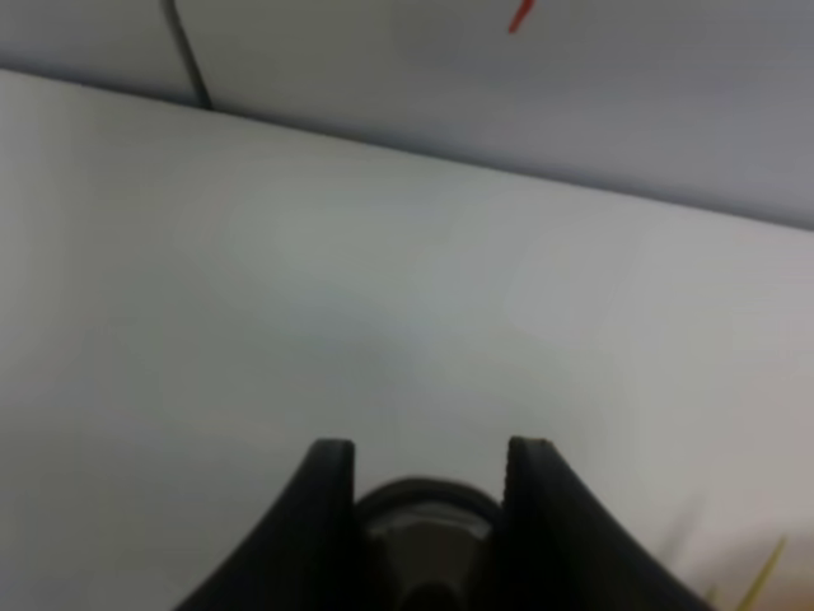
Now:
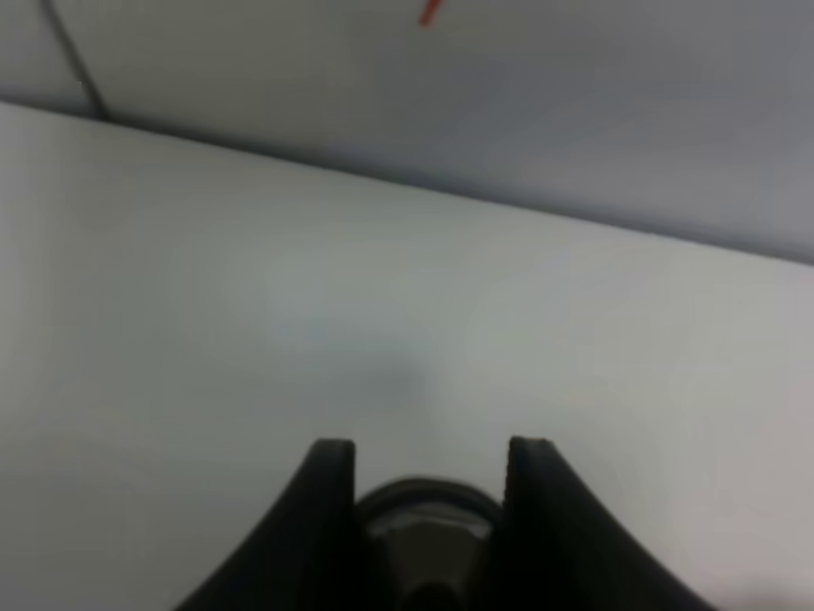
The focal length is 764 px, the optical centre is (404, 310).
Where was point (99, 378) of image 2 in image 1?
[203, 336]
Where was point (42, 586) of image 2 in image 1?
[162, 511]
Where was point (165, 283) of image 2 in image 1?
[257, 254]
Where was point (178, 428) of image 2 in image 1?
[272, 380]
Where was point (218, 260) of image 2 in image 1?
[301, 235]
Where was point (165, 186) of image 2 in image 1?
[253, 168]
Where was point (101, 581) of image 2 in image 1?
[211, 507]
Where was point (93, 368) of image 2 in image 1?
[198, 328]
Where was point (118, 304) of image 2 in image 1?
[217, 273]
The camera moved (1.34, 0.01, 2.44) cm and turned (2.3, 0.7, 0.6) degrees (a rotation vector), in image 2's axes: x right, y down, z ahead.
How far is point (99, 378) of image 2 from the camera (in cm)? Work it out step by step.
Same point in image 1: (203, 336)
Lens distortion: small
Without the rotation = (203, 336) rotated by (-2.3, -0.7, -0.6) degrees = (193, 369)
Disparity in x = 193 − 99 = 94 px
Pixels from centre = 193 − 404 = -211 px
Depth = (focal length × move right − pixels from centre × move ahead) / disparity = (764 × 1.34 − (-211) × 2.44) / 94 = (1023.76 − (-514.84)) / 94 = 1538.6 / 94 = 16.4 cm
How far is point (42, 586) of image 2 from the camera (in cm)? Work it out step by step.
Same point in image 1: (162, 511)
Lens distortion: small
Without the rotation = (162, 511) rotated by (-2.3, -0.7, -0.6) degrees = (151, 548)
Disparity in x = 151 − 42 = 109 px
Pixels from centre = 151 − 404 = -253 px
Depth = (focal length × move right − pixels from centre × move ahead) / disparity = (764 × 1.34 − (-253) × 2.44) / 109 = (1023.76 − (-617.32)) / 109 = 1641.08 / 109 = 15.1 cm
